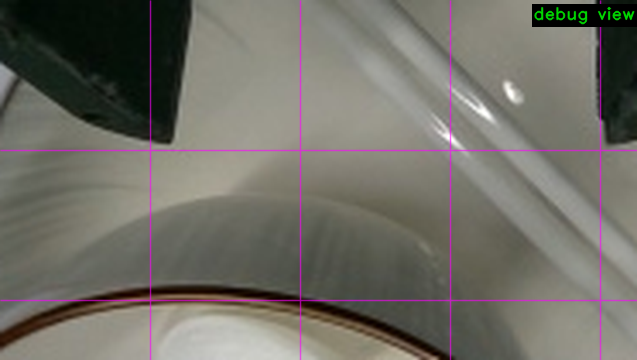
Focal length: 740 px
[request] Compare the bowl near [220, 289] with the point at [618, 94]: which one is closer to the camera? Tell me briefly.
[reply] The point at [618, 94], it seems.
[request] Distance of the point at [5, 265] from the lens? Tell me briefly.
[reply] About 177 millimetres.
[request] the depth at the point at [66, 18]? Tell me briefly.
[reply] Depth: 81 millimetres.
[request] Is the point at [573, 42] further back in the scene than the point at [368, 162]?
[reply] no
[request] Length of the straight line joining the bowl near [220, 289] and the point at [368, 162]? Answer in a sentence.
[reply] The distance is about 69 millimetres.
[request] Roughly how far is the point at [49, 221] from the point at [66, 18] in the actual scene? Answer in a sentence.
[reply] They're about 105 millimetres apart.
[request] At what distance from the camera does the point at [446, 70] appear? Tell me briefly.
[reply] 154 millimetres.
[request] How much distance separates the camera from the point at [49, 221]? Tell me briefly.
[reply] Close to 177 millimetres.
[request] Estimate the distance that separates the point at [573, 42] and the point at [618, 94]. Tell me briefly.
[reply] Somewhere around 71 millimetres.
